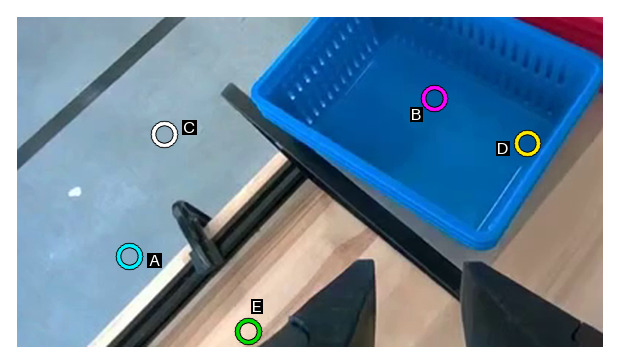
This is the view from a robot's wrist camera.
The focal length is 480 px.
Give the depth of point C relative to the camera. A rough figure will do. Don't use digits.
One hundred seventy-one centimetres
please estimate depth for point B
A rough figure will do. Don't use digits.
Forty-five centimetres
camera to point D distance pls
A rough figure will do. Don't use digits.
Forty-one centimetres
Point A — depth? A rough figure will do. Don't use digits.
One hundred fifty-six centimetres
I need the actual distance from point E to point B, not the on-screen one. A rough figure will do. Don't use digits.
Twenty-eight centimetres
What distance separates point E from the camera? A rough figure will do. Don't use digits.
Forty-five centimetres
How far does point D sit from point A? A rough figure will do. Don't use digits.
One hundred thirty-nine centimetres
